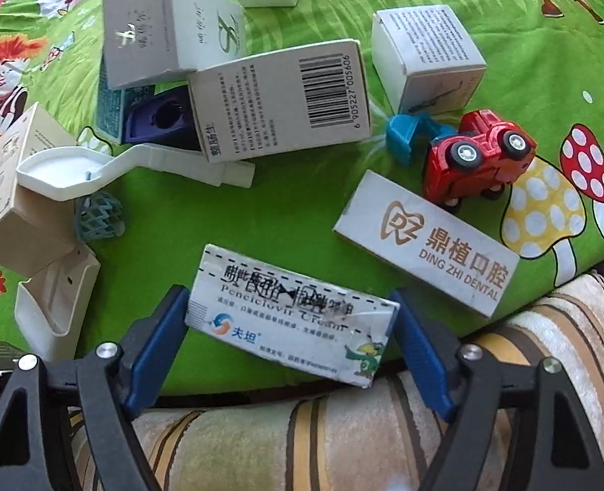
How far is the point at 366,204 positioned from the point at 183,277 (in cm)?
9.4

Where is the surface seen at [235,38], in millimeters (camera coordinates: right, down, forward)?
(-35, -107, 131)

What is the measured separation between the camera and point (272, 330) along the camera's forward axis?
104 millimetres

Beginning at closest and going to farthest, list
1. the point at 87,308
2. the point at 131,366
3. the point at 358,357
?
the point at 131,366
the point at 358,357
the point at 87,308

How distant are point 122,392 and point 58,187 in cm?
9.7

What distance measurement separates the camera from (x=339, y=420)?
10.4 cm

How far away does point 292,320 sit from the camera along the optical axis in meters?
0.103

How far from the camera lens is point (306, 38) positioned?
153 millimetres

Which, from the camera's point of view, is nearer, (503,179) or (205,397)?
(503,179)

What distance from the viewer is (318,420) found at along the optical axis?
4.24 inches

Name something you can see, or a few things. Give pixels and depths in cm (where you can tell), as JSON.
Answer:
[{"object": "barcode box", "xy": [281, 101], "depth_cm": 10.3}, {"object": "red toy car", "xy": [474, 161], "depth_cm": 9.7}, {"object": "white cream box", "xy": [286, 320], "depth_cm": 10.3}, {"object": "striped cushion", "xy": [286, 454], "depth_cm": 9.6}, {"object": "teal mesh ball", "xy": [99, 218]}, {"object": "white dental box", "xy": [425, 245], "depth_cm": 11.5}]

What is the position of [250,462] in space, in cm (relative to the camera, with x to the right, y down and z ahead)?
(-1.9, 8.5, 9.6)

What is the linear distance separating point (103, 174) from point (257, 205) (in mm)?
82

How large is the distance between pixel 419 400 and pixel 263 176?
0.398 feet

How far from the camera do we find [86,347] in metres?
0.149

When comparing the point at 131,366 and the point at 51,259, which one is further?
the point at 51,259

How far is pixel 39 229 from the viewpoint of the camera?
113mm

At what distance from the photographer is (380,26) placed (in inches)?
4.19
